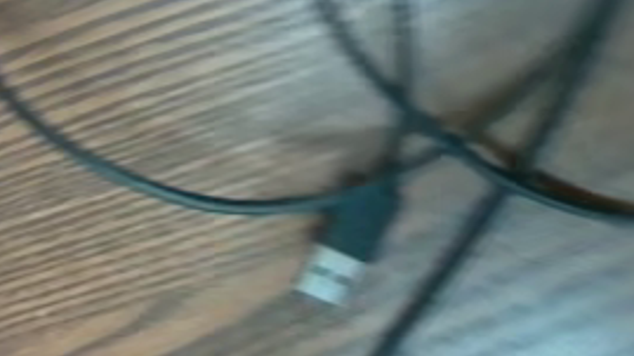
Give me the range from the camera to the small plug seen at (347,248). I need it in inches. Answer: 7.0
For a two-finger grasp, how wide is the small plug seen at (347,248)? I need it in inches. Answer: 0.6
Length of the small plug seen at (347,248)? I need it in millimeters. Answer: 31
